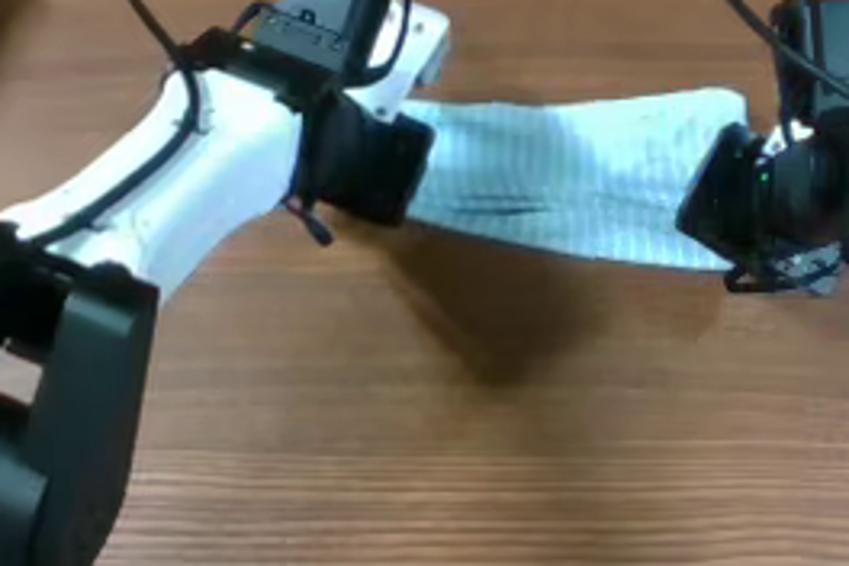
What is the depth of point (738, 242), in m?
0.856
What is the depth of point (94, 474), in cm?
52.6
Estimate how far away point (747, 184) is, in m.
0.856
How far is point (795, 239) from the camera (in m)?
0.814
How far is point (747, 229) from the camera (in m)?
0.851
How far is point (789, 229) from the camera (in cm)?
80.3
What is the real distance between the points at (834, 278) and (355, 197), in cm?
28.6
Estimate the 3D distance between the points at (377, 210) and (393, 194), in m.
0.013
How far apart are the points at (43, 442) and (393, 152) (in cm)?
39.5
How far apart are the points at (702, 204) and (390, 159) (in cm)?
18.4
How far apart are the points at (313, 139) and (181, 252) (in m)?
0.131
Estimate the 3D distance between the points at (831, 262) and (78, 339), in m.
0.511
